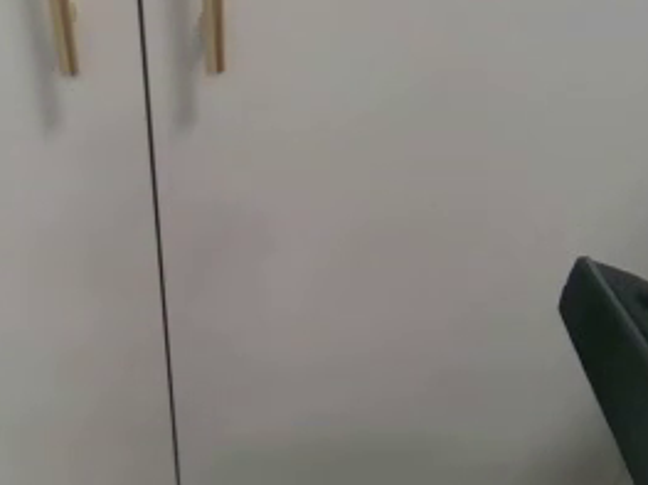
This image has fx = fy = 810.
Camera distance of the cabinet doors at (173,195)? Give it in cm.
51.1
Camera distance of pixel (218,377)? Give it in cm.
60.9
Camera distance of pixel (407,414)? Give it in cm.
66.7
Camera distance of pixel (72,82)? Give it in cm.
45.6
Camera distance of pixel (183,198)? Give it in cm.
51.4
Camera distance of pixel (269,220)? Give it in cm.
53.4
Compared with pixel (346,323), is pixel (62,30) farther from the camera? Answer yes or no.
No
